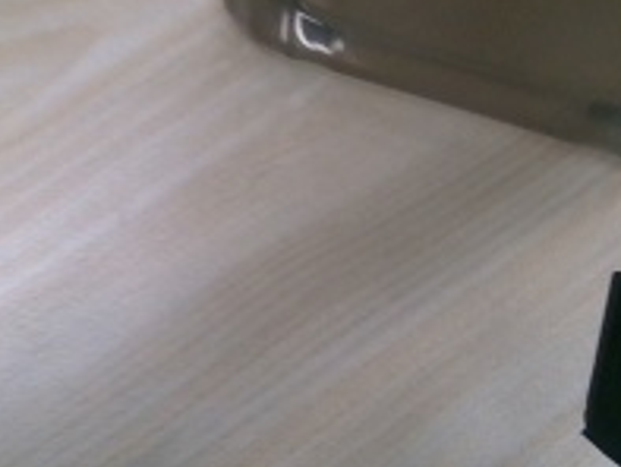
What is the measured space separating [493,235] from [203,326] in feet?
0.220

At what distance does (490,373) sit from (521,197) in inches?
1.70

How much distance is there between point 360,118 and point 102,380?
0.086 metres

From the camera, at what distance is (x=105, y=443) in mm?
125

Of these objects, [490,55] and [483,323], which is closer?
[483,323]

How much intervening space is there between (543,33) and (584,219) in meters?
0.051

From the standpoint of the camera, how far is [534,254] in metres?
0.157

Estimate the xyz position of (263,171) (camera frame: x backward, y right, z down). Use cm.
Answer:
(-15.7, -1.1, -1.4)

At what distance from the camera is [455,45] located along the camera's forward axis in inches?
7.04

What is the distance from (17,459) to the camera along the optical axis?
0.396 ft

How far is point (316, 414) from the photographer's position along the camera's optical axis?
0.134m

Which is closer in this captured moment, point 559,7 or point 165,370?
point 165,370

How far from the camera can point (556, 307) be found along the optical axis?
0.499ft

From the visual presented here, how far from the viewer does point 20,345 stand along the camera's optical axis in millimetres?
131

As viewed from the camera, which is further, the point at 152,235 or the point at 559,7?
the point at 559,7

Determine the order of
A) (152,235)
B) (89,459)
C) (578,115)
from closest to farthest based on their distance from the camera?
(89,459)
(152,235)
(578,115)

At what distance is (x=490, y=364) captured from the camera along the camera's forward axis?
144 millimetres

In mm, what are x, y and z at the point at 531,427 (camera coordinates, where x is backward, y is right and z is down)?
(-139, 42, 38)

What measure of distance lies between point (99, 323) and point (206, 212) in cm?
3.4

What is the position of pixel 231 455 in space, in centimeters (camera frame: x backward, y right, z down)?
(-12.7, -1.5, 4.2)

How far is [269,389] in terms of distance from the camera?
135mm

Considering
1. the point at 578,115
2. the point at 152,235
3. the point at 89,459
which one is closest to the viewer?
the point at 89,459

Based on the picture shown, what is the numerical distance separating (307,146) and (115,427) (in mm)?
77
